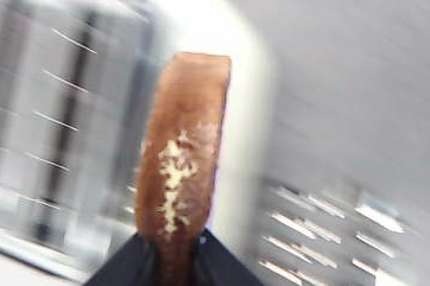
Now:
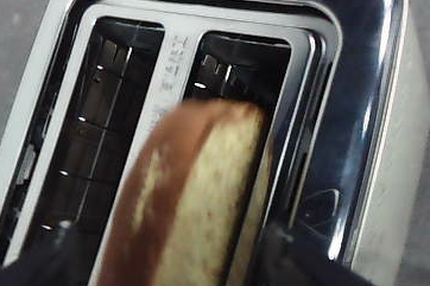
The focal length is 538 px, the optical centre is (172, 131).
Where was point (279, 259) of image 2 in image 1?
on the gripper
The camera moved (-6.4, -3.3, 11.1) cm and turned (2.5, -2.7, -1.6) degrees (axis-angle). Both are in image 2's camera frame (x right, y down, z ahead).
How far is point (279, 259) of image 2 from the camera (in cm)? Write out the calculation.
Same point in image 1: it moves with the camera, so can't triangulate
Depth ≈ 12.0 cm
